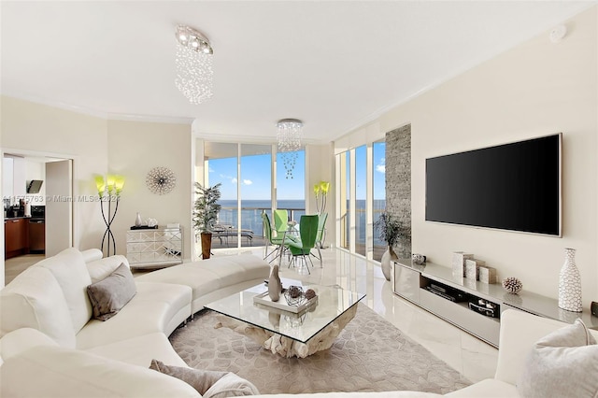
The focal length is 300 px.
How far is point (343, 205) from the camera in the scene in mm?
7719

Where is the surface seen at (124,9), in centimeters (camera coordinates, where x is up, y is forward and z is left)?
(149, 236, 137)

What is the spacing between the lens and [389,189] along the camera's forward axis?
17.0 feet

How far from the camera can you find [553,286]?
8.33 ft

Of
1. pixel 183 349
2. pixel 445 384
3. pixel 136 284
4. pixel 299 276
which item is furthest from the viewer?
pixel 299 276

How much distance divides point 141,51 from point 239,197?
15.6 feet

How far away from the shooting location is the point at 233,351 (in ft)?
8.19

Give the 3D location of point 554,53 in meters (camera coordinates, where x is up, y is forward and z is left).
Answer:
(1.23, 2.54, -2.16)

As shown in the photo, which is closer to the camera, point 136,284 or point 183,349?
point 183,349

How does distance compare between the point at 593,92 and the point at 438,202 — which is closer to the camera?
the point at 593,92

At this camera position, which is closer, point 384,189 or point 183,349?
point 183,349

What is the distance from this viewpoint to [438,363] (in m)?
2.31

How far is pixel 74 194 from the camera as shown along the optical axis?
195 inches

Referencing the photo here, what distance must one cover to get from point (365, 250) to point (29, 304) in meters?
5.45

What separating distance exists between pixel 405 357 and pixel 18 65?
16.2ft

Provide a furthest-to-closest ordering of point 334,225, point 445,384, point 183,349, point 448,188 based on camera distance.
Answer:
point 334,225 → point 448,188 → point 183,349 → point 445,384

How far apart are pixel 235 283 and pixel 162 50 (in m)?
2.63

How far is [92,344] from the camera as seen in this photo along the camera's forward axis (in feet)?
6.05

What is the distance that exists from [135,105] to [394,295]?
4.84 m

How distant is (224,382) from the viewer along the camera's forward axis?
100 cm

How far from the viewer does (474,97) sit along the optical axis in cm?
330

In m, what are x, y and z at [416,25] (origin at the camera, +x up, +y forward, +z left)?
(1.49, 2.57, -1.01)

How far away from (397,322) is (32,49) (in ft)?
15.0
